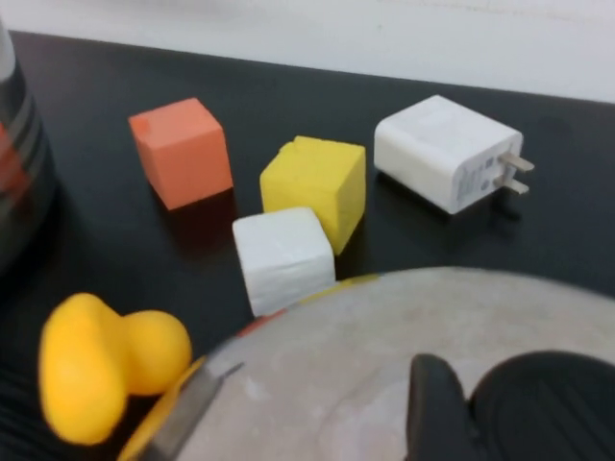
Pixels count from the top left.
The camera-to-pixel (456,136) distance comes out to twenty-six centimetres.
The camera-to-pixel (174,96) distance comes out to thirty-seven centimetres.
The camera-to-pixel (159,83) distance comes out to thirty-nine centimetres.
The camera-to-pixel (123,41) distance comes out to forty-six centimetres.
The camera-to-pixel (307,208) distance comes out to twenty-three centimetres.
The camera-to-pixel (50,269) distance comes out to twenty-six centimetres.
